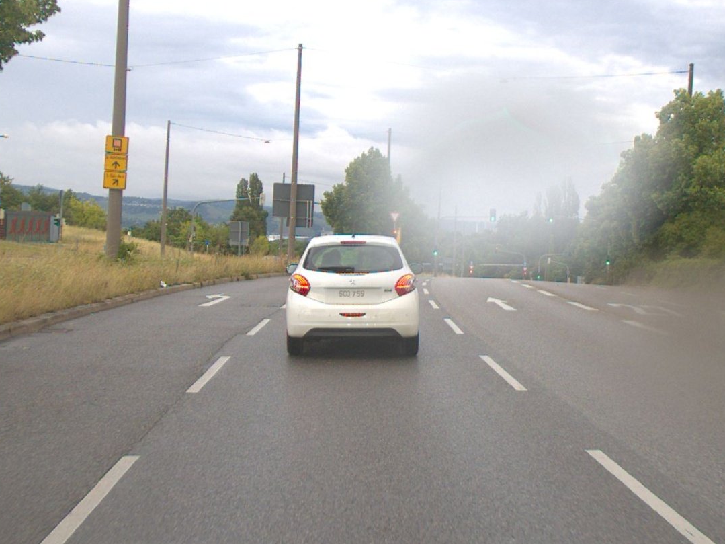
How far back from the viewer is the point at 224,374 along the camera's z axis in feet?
38.9

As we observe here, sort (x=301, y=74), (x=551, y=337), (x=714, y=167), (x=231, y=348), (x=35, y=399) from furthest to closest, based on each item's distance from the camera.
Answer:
(x=301, y=74) > (x=714, y=167) > (x=551, y=337) > (x=231, y=348) > (x=35, y=399)

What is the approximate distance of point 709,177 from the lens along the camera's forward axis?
50.6 m

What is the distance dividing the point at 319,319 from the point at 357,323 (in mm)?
436

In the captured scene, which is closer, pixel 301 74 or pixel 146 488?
pixel 146 488

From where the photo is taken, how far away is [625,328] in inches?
718

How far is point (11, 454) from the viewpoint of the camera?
24.7ft

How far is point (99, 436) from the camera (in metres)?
8.26

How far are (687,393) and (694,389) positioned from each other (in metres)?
0.12

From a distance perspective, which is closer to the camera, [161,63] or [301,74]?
[161,63]

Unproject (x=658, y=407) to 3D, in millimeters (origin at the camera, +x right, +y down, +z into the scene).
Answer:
(2717, 1179, 9950)

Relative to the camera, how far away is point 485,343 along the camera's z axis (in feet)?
50.5

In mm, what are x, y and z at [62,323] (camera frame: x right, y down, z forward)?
(-4966, 799, 18164)

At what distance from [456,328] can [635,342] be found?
10.5 ft

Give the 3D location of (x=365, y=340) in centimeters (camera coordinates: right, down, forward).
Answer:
(3, 76, 1268)

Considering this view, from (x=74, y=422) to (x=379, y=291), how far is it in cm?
469

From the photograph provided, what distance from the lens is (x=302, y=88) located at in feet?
197

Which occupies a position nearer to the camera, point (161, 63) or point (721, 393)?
point (721, 393)

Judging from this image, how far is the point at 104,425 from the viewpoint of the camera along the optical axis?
8684 millimetres

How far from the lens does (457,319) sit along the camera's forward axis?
65.1 ft

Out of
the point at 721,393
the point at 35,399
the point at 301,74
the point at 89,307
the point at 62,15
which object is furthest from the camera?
the point at 301,74

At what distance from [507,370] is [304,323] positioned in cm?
240

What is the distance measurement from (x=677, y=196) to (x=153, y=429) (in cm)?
4719
